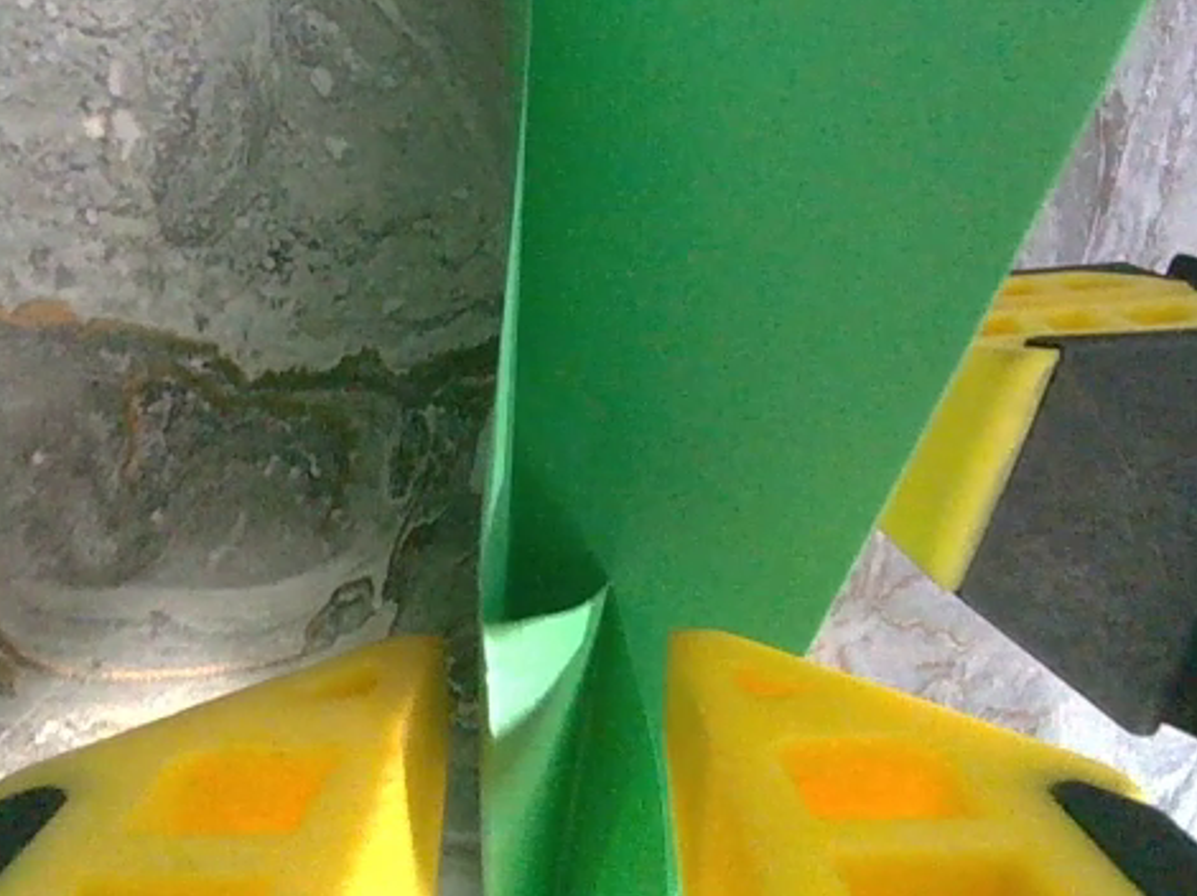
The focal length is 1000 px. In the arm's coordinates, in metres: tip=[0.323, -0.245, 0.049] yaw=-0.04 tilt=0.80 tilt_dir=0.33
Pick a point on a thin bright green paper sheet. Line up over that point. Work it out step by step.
Thin bright green paper sheet: at (821, 6)
Where the gripper would land: (355, 576)
Error right in the image ≈ 0.028 m
Error up in the image ≈ 0.062 m
Image right, in the arm's axes = (cos(yaw), sin(yaw)) = (cos(-0.04), sin(-0.04)) = (0.999, -0.040)
Image up, in the arm's axes = (-sin(yaw), cos(yaw)) = (0.040, 0.999)
Move = error right * image right + error up * image up = 0.028 * (0.999, -0.040) + 0.062 * (0.040, 0.999) = (0.030, 0.061) m
New position = tip + move = (0.323, -0.245) + (0.030, 0.061) = (0.353, -0.184) m
Length of the move = sqrt(0.030^2 + 0.061^2) = 0.068 m
Lined up already (within 0.02 m)? 0.068 >= 0.02, so no
